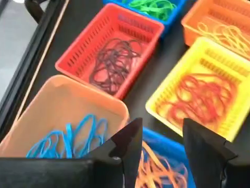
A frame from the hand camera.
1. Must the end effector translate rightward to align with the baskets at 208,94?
Yes
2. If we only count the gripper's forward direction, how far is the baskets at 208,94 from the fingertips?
Approx. 6.9in.
